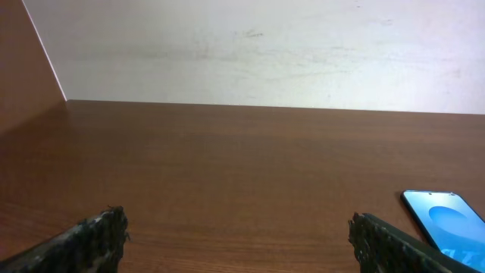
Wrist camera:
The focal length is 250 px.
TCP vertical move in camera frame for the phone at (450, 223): down
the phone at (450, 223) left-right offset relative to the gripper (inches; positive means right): +9.9
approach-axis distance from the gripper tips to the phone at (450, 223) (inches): 5.8
